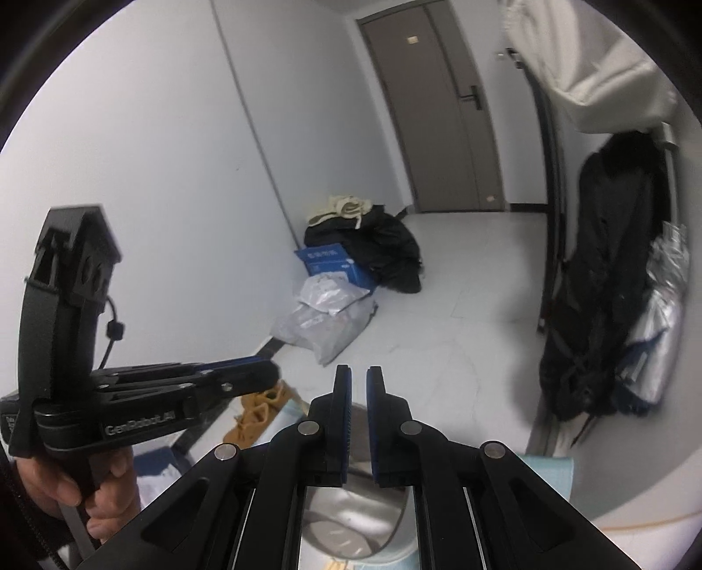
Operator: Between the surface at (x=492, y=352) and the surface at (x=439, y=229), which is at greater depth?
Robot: Between the surface at (x=492, y=352) and the surface at (x=439, y=229), the one lying at greater depth is the surface at (x=439, y=229).
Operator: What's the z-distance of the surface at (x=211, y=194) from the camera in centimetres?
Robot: Looking through the camera, the surface at (x=211, y=194) is about 92.2 centimetres away.
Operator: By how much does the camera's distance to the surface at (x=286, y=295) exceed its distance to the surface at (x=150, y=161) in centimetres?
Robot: Taking the surface at (x=150, y=161) as the reference, the surface at (x=286, y=295) is farther away by 65.2 centimetres.
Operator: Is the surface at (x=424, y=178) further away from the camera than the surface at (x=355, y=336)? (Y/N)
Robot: Y
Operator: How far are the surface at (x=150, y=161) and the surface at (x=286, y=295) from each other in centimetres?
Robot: Straight-line distance, the surface at (x=150, y=161) to the surface at (x=286, y=295): 90.7 centimetres.
